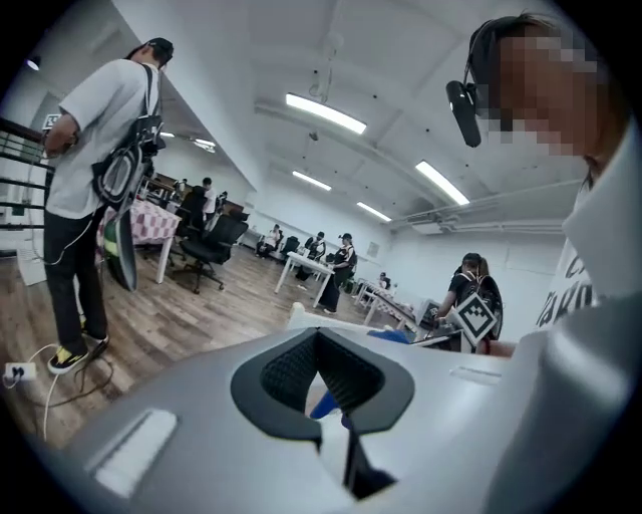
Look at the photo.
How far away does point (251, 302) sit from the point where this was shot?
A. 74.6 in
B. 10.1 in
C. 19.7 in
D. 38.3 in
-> A
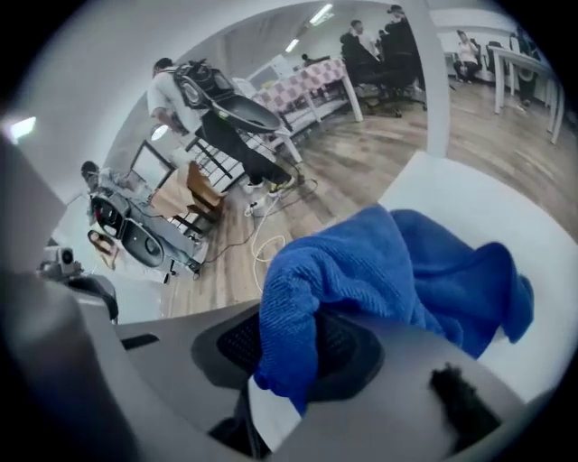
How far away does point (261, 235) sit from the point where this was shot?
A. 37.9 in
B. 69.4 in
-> A
